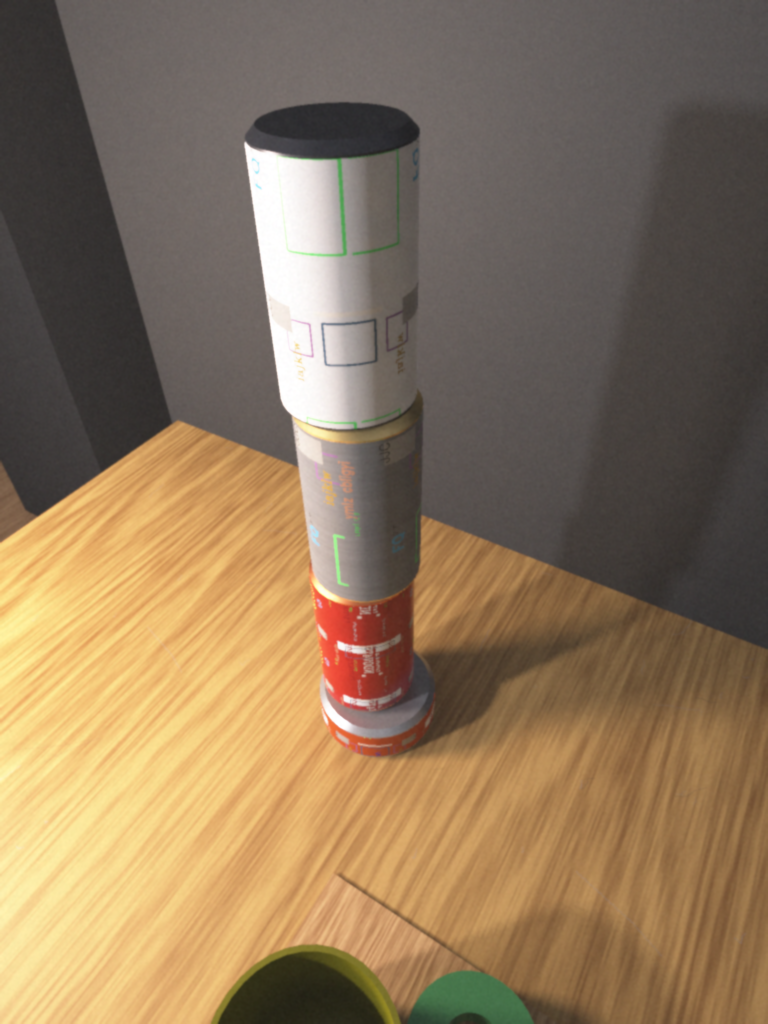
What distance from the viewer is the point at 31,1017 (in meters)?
0.382

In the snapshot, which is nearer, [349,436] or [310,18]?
[349,436]

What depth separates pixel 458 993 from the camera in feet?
1.208

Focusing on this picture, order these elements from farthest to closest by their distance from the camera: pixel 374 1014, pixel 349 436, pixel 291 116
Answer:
1. pixel 374 1014
2. pixel 349 436
3. pixel 291 116

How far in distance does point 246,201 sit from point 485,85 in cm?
23.3

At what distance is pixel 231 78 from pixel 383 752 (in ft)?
1.671

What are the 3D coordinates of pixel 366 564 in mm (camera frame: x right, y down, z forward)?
(-10, 29, 371)

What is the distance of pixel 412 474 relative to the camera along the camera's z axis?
34.7 cm

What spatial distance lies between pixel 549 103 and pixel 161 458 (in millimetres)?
533

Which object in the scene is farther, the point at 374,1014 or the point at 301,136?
the point at 374,1014

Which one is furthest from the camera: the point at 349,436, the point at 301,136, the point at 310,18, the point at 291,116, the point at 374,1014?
the point at 310,18

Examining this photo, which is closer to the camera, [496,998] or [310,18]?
[496,998]

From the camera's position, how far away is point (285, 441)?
28.88 inches

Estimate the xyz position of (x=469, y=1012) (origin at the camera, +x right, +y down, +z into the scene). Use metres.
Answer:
(0.045, 0.266, 0.362)

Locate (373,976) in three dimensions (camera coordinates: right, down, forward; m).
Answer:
(-0.005, 0.219, 0.321)

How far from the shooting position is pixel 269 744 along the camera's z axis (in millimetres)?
503

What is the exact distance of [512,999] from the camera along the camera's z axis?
36.6 cm

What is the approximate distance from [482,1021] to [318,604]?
0.243 meters

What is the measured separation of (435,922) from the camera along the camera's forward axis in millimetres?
413

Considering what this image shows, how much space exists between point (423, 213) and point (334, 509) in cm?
26.3

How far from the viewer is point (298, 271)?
0.263 m

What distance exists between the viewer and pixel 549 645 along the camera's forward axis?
56.4 cm

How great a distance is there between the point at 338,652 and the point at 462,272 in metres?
0.288
